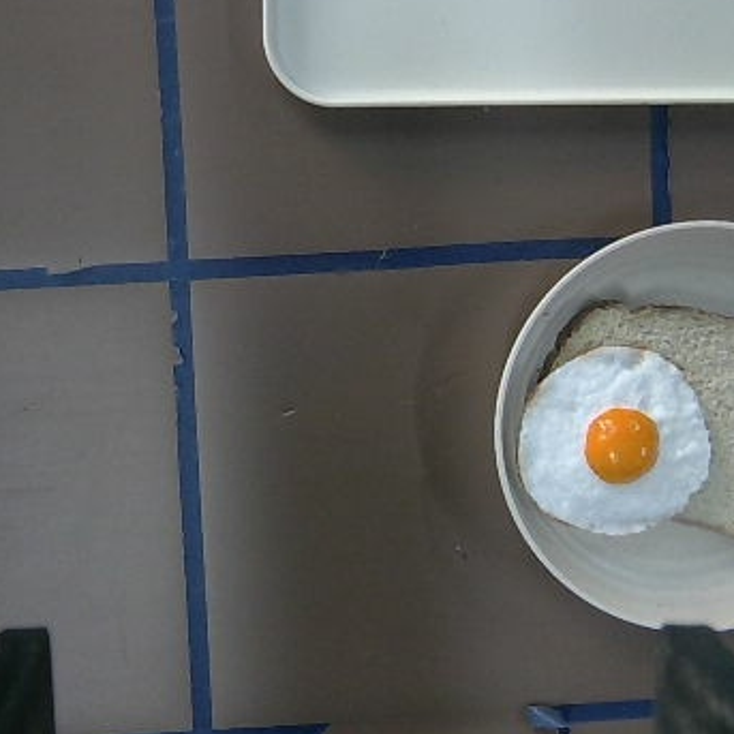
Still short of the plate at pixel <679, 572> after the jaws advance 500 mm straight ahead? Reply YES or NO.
NO
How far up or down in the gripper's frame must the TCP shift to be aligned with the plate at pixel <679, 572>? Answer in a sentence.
The up/down offset of the plate at pixel <679, 572> from the tool axis, in the gripper frame, is 116 mm down.
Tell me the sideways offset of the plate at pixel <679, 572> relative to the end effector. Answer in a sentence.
The horizontal offset in the image from the tool tip to the plate at pixel <679, 572> is 193 mm right.
